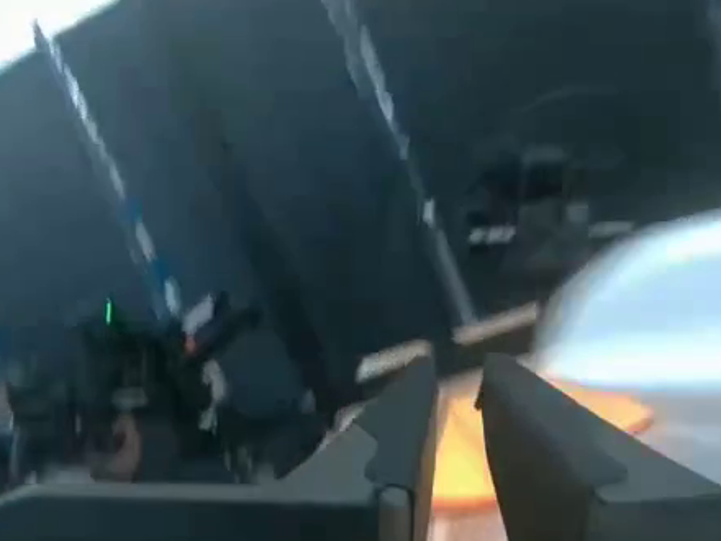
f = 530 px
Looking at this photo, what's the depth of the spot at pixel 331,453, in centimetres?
approx. 6.5 centimetres
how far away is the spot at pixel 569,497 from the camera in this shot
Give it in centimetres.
approx. 6.1 centimetres
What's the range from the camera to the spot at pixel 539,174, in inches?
approx. 19.7 inches
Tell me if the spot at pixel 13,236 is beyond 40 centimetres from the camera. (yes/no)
yes
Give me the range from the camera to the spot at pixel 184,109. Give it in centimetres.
approx. 79.6 centimetres
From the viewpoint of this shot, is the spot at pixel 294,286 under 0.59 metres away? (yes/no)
no
